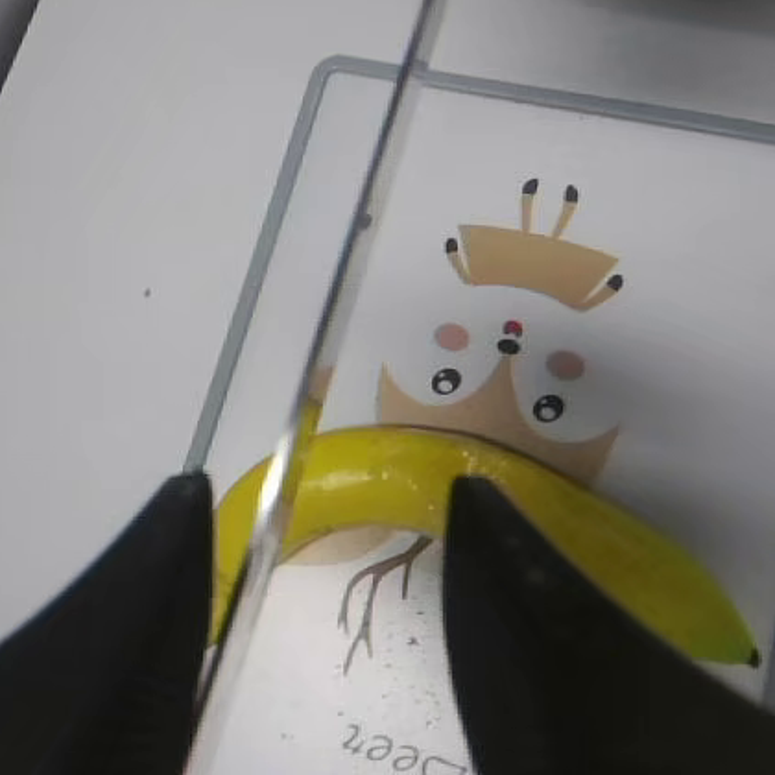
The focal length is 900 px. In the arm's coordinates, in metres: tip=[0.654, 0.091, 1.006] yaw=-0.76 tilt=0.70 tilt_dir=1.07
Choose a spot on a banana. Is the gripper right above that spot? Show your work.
Banana: pixel (368, 475)
Going straight down, the gripper lands at: (452, 585)
Offset right in the picture ≈ -0.024 m
Offset up in the picture ≈ 0.034 m
Picture right, in the arm's axes = (cos(yaw), sin(yaw)) = (cos(-0.76), sin(-0.76)) = (0.725, -0.689)
Picture up, in the arm's axes = (-sin(yaw), cos(yaw)) = (0.689, 0.725)
Move = offset right × picture right + offset up × picture up = -0.024 × (0.725, -0.689) + 0.034 × (0.689, 0.725) = (0.006, 0.041) m
Goal = tip + move = (0.654, 0.091) + (0.006, 0.041) = (0.660, 0.132) m
Distance to move = √(0.006² + 0.041²) = 0.041 m
Lined up (within 0.02 m)? 0.041 ≥ 0.02, so no
